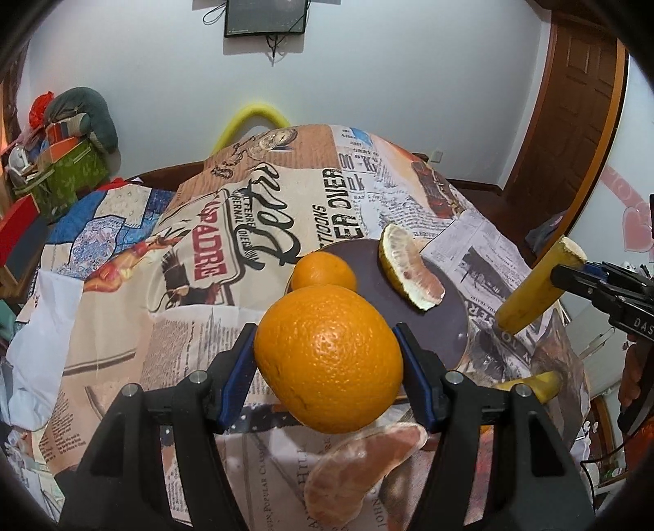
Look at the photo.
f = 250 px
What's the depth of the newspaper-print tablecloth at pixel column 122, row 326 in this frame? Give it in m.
0.210
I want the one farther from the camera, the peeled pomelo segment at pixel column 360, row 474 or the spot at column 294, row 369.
peeled pomelo segment at pixel column 360, row 474
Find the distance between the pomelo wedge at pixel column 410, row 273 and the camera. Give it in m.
0.266
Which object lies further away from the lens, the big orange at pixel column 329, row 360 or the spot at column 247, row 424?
spot at column 247, row 424
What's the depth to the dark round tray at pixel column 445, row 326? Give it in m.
0.241
